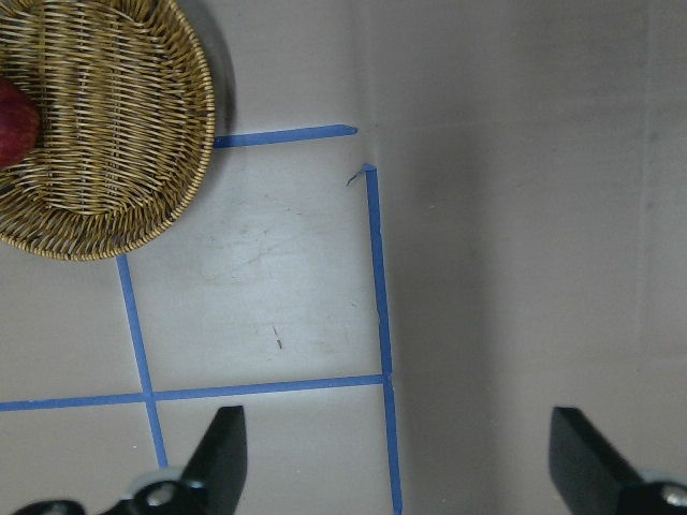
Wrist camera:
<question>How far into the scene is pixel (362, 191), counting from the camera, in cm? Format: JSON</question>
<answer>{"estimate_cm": 44.8}</answer>
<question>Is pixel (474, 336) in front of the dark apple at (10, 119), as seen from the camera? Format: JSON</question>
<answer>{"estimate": false}</answer>
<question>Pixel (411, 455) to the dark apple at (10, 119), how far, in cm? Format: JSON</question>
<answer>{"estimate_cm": 46.9}</answer>
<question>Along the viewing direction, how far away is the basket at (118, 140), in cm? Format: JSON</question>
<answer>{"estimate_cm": 43.5}</answer>
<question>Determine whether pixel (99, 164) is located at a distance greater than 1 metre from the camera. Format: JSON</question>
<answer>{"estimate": false}</answer>
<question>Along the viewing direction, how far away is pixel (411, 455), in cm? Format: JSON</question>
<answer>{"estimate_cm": 51.6}</answer>
